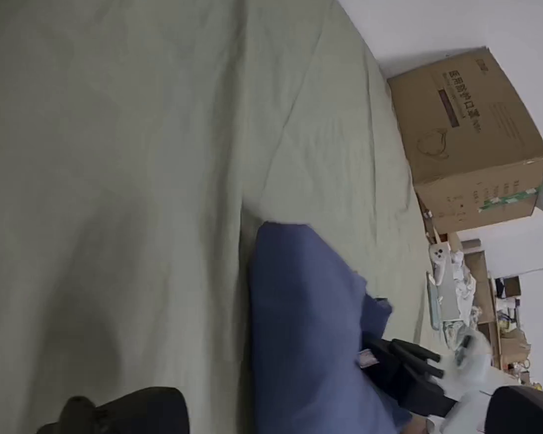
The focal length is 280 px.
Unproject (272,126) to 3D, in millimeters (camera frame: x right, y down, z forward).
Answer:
(-1, -86, 264)

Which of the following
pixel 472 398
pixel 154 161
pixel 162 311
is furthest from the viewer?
pixel 472 398

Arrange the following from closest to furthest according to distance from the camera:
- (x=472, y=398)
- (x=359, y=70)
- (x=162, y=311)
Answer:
1. (x=162, y=311)
2. (x=472, y=398)
3. (x=359, y=70)

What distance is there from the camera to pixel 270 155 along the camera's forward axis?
248 millimetres

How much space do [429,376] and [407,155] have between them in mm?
868

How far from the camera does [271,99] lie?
10.79 inches

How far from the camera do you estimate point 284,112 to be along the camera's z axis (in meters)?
0.286

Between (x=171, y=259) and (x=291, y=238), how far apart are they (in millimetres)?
78

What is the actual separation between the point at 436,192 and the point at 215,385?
0.972 metres

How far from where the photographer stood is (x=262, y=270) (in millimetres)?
184

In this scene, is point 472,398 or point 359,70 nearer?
point 472,398

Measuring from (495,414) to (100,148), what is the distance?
0.686 ft

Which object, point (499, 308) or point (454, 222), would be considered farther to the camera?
point (499, 308)

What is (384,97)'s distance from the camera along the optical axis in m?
0.851

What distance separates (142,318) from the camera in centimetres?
12.6

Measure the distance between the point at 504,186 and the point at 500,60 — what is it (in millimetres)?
655

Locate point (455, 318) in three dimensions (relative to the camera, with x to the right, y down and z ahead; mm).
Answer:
(609, 331, 752)

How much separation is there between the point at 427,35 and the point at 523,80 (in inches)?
22.98

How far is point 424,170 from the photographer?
33.62 inches

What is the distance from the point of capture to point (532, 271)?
1.989 meters

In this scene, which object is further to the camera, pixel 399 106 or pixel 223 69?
pixel 399 106

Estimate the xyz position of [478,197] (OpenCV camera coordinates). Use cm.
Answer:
(75.5, -10.2, 84.9)

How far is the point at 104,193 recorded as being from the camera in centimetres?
12.9
